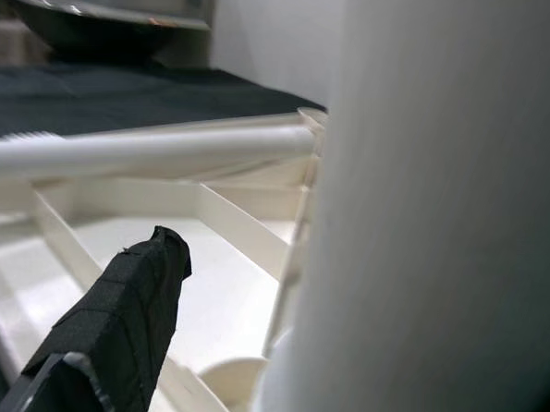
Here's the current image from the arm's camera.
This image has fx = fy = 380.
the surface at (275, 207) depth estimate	32 cm
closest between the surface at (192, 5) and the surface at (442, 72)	the surface at (442, 72)
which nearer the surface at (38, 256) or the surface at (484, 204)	the surface at (484, 204)
